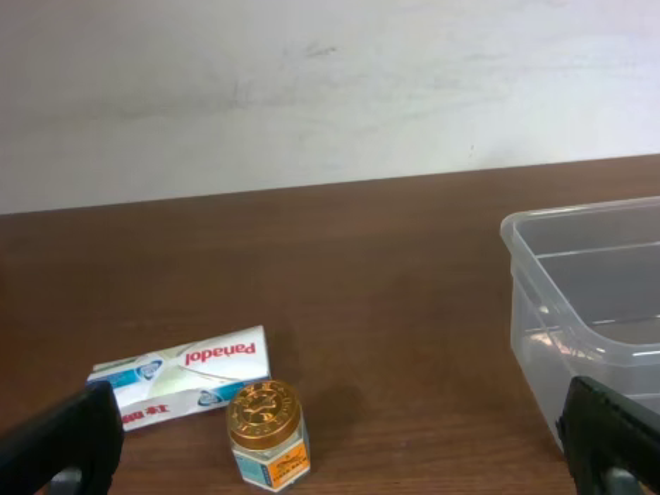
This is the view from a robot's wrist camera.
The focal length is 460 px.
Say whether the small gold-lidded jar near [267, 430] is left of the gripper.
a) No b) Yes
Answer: b
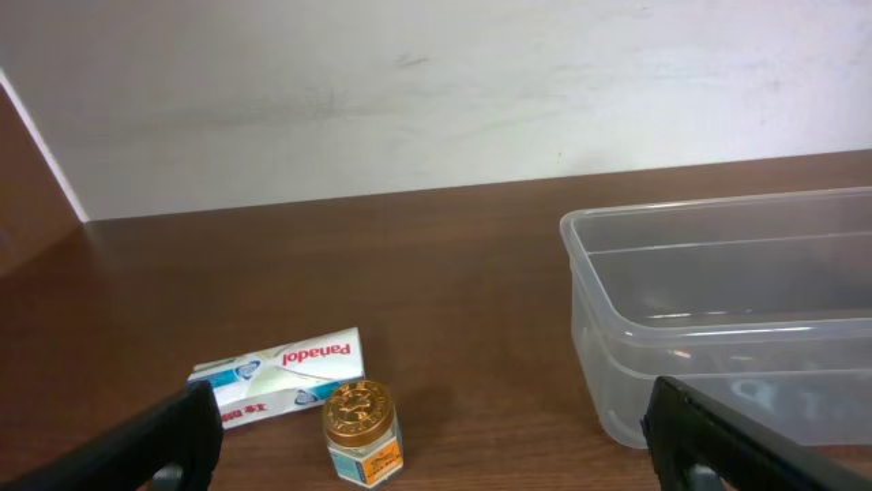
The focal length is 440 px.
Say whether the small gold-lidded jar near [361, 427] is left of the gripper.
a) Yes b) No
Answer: a
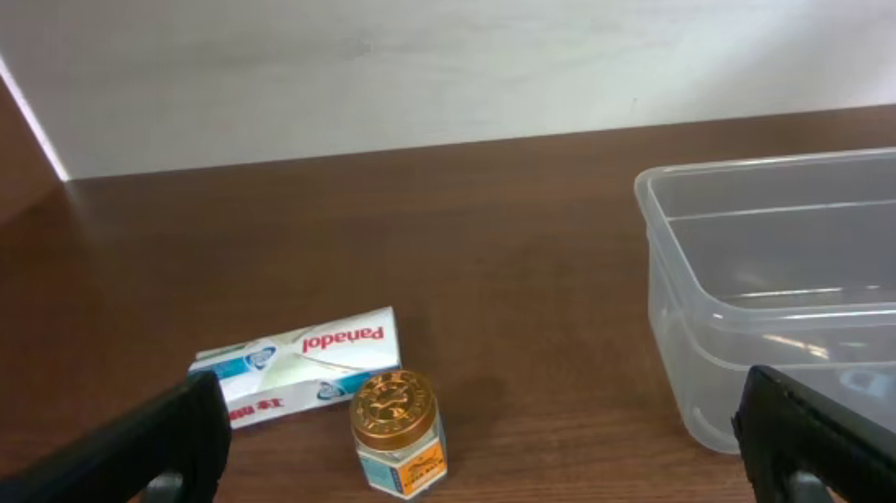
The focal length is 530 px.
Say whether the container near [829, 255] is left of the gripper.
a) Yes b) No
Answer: b
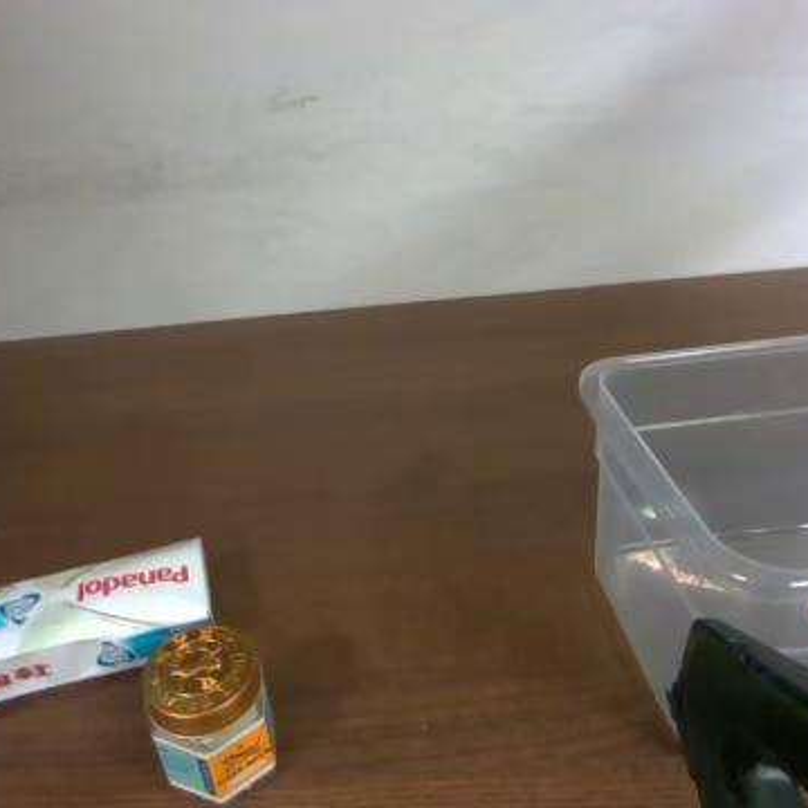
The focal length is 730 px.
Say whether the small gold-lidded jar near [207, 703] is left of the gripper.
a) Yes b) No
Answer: a
